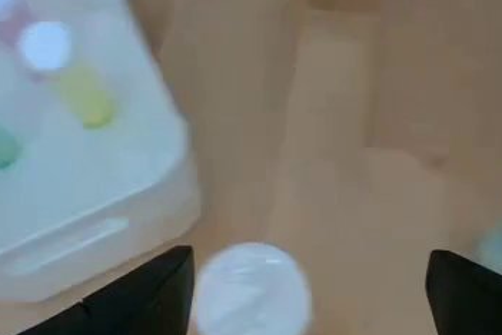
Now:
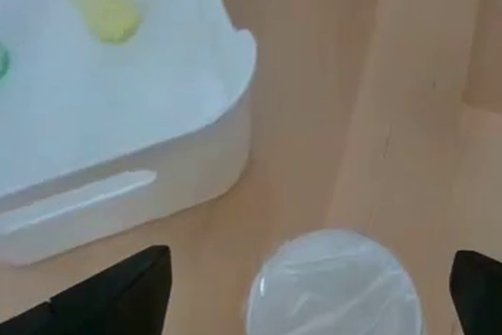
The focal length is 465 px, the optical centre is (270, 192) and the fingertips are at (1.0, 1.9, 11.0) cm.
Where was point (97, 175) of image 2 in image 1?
[87, 224]
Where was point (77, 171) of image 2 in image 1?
[73, 222]
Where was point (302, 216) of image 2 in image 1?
[247, 240]
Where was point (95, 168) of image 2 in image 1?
[85, 219]
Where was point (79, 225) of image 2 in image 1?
[75, 265]
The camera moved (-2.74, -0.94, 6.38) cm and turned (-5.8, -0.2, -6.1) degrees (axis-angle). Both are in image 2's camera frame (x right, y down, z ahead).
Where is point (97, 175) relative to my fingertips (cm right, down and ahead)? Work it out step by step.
Same point in image 1: (87, 224)
Lens distortion: small, but the shift is too small to rely on once the turn is undone
Depth by eye ~ 12.1 cm
Right of the camera = (x - centre x) * depth / focal length = (97 - 270) * 12.1 / 465 = -4.5 cm
Down from the camera = (y - centre y) * depth / focal length = (175 - 192) * 12.1 / 465 = -0.4 cm
From the fingertips = (right, down, depth) - fingertips = (-4.5, -0.4, 12.1) - (1.0, 1.9, 11.0) = (-5.5, -2.3, 1.1) cm
Would closing now pinch that exact spot? no
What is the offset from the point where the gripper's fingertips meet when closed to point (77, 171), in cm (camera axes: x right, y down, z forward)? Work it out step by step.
Same point in image 1: (73, 222)
Lens distortion: small, but the shift is too small to rely on once the turn is undone
Depth by eye ~ 11.6 cm
Right of the camera = (x - centre x) * depth / focal length = (77 - 270) * 11.6 / 465 = -4.8 cm
Down from the camera = (y - centre y) * depth / focal length = (171 - 192) * 11.6 / 465 = -0.5 cm
From the fingertips = (right, down, depth) - fingertips = (-4.8, -0.5, 11.6) - (1.0, 1.9, 11.0) = (-5.8, -2.4, 0.6) cm
Would closing now pinch that exact spot? no
